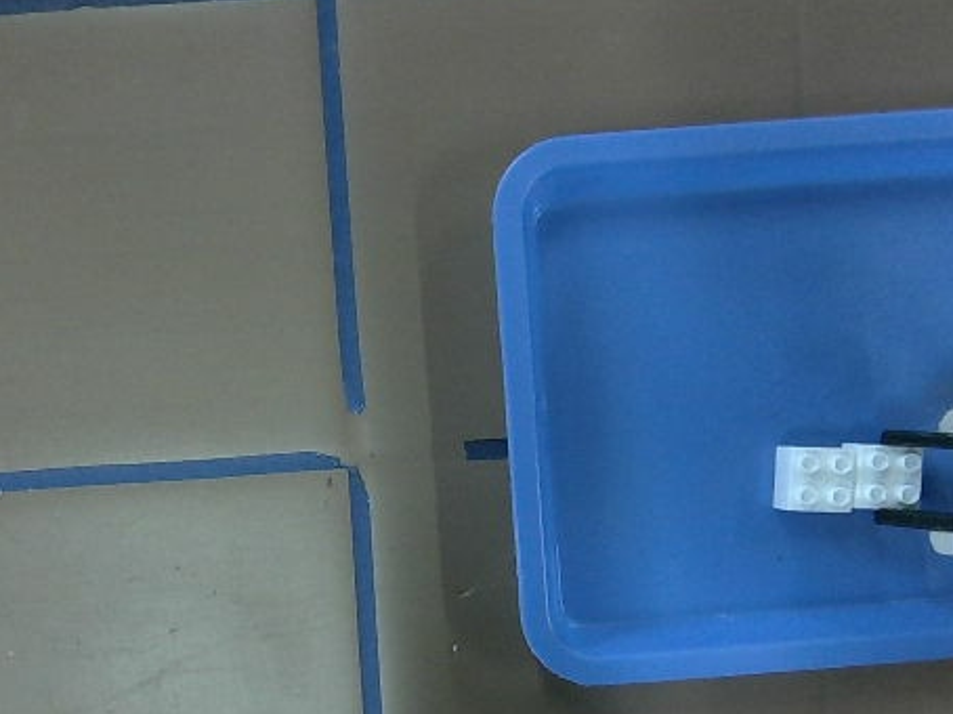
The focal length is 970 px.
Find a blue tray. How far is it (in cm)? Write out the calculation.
Pixel: (727, 292)
Edges: (771, 122), (809, 667)
Span in the image = sqrt((809 - 771)**2 + (667 - 122)**2) = 546 px
True span ~ 26.3 cm
Distance from the camera = focal length * true span / span in the image = 970 * 26.3 / 546 = 46.7 cm
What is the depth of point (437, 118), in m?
0.495
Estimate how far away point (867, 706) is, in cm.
50.9
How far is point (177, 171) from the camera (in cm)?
49.7
